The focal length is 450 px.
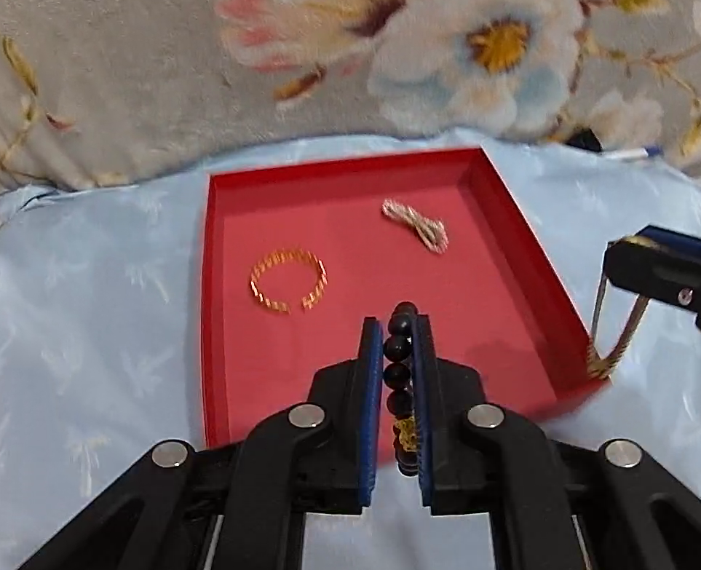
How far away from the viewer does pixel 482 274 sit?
0.352 metres

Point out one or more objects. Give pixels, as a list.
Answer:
- open gold chain-link bangle (288,281)
- dark round-bead bracelet (399,367)

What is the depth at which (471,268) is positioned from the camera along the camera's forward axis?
0.357 metres

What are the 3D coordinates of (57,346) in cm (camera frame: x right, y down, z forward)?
(-23.7, 5.9, 30.5)

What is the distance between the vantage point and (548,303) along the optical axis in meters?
0.306

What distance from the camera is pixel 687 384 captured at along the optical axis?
0.934 ft

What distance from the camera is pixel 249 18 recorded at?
12.79 inches

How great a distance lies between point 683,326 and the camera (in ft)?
1.067

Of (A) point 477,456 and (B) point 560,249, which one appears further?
(B) point 560,249

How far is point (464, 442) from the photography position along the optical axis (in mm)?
75

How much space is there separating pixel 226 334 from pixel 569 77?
0.421m

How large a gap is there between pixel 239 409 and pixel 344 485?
233mm

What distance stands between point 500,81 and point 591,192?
0.150 m

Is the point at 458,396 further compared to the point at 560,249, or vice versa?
the point at 560,249

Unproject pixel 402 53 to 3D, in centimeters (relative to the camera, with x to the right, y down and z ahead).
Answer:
(4.5, -21.2, 37.1)

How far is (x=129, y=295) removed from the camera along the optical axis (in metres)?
0.340

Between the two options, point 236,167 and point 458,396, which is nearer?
point 458,396

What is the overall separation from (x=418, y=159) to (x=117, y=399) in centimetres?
31.3
